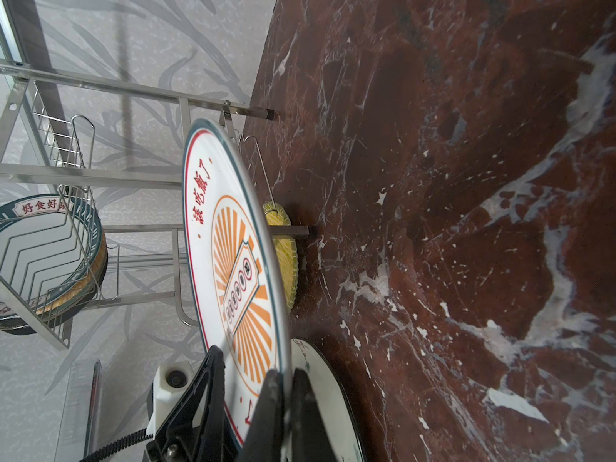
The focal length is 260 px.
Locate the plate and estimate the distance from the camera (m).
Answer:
(231, 240), 0.145 m

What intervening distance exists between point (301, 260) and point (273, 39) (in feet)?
1.17

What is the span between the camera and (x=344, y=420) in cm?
26.4

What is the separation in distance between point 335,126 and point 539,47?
178 millimetres

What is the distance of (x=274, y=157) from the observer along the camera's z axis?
1.465 feet

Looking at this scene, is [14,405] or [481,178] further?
[14,405]

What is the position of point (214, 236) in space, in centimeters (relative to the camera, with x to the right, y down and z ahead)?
(-6.3, 0.4, 17.0)

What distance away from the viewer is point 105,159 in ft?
1.87

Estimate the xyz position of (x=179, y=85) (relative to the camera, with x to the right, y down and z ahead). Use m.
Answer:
(-0.264, -0.279, 0.512)

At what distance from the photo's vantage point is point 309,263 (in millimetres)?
357

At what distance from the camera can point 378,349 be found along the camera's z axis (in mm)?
255

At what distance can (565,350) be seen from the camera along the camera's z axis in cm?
14.8

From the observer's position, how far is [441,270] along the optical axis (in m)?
0.20

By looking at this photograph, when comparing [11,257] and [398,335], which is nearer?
[398,335]

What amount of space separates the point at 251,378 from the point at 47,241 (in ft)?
1.53

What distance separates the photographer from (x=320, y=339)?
338mm

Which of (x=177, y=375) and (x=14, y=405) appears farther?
(x=14, y=405)

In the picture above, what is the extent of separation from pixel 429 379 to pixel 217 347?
0.539 ft
